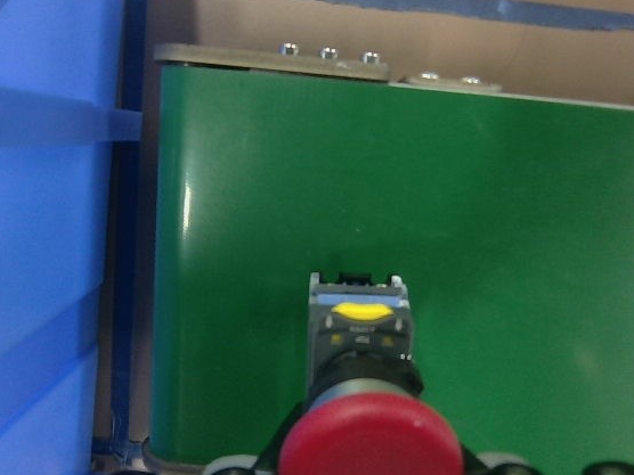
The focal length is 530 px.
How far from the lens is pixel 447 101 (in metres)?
0.181

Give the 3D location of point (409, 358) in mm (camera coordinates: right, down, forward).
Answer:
(25, 33, 143)

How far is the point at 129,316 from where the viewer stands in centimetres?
26.7

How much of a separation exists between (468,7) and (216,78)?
0.131m

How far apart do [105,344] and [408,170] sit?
0.181m

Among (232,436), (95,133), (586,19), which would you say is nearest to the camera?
(232,436)

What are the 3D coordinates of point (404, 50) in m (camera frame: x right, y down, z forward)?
(0.040, -0.087, 0.246)

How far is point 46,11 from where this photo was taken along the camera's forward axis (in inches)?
6.25

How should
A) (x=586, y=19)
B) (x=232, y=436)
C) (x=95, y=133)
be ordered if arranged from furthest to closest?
(x=586, y=19) > (x=95, y=133) > (x=232, y=436)

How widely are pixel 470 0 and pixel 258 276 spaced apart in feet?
0.527

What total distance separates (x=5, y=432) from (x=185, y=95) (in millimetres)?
130

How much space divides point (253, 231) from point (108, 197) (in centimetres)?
9.8

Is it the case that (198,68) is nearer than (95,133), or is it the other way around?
(198,68)

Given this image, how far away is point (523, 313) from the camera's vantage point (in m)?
0.193

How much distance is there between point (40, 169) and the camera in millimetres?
171

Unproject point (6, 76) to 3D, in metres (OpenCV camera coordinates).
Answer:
(-0.083, -0.043, 0.140)

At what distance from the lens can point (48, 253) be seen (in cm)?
18.9

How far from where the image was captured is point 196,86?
180mm

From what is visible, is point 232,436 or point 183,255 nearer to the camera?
point 232,436

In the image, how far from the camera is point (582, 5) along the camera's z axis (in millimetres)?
242

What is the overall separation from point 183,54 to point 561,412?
0.189 metres

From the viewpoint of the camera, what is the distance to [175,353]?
19.5 centimetres

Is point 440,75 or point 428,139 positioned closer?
point 428,139
